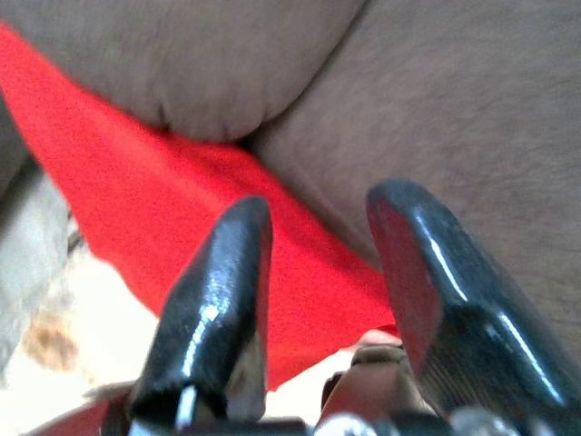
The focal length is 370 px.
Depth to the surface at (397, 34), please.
approx. 23.4 centimeters
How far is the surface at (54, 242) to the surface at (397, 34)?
approx. 94.1 centimeters
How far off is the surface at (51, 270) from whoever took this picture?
approx. 88.7 centimeters
